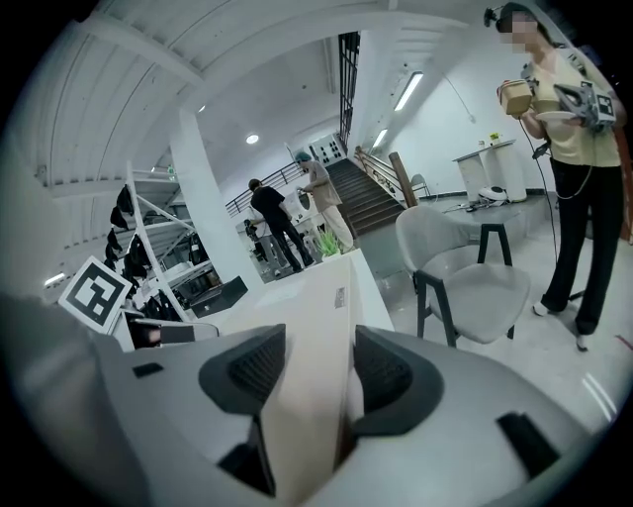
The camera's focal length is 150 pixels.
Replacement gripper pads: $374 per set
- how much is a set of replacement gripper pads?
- A set costs $374.
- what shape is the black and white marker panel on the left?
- square, tilted on its corner
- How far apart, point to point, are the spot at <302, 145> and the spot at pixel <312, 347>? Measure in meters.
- about 8.04 metres
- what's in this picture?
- A fisheye gripper view of a bright indoor workspace with a few people standing around, a grey chair, a staircase and a metal rack.
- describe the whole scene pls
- Two dark gripper fingers are at the front, over a pale surface in a white-walled room. A person in a light yellow top stands on the right holding some equipment near a grey armchair. Further back, other people stand near a staircase, and a white rack with dark items hanging on it is on the left.
